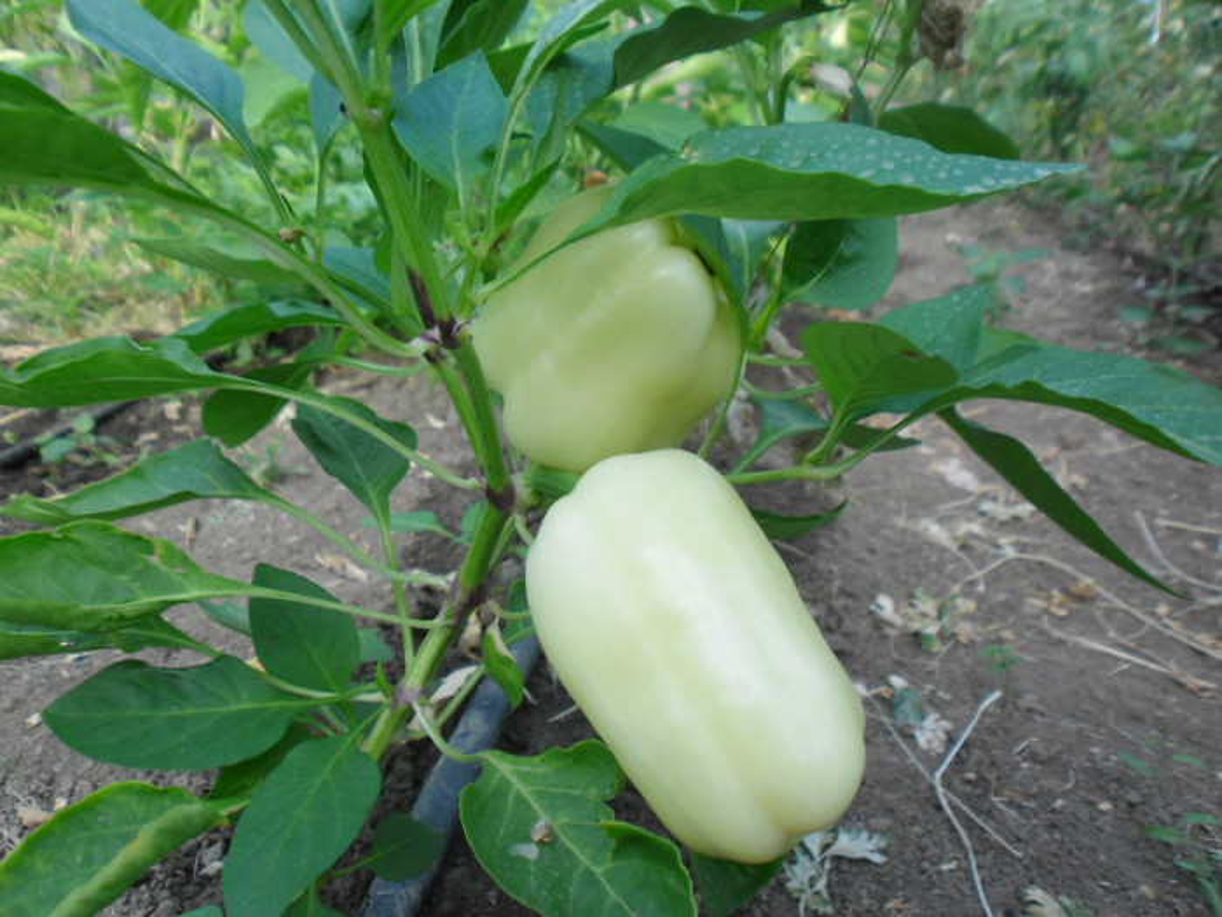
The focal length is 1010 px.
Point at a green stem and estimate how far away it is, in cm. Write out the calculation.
Pixel: (442, 629)
Edges: (376, 758), (505, 512)
Apparent size = √((505 − 376)² + (758 − 512)²) = 278 px
Real size ≈ 8.8 cm
Distance = focal length × real size / apparent size = 1010 × 8.8 / 278 = 32.0 cm
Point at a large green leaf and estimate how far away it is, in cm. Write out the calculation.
Pixel: (810, 175)
Edges: (618, 186), (1072, 168)
Apparent size = √((1072 − 618)² + (186 − 168)²) = 454 px
Real size ≈ 10.1 cm
Distance = focal length × real size / apparent size = 1010 × 10.1 / 454 = 22.5 cm
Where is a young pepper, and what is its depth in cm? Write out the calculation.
Pixel: (697, 655)
Edges: (589, 470), (798, 837)
Apparent size = √((798 − 589)² + (837 − 470)²) = 422 px
Real size ≈ 10.1 cm
Distance = focal length × real size / apparent size = 1010 × 10.1 / 422 = 24.2 cm
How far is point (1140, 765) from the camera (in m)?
0.42
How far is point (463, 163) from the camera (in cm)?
26.3
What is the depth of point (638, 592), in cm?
24.3
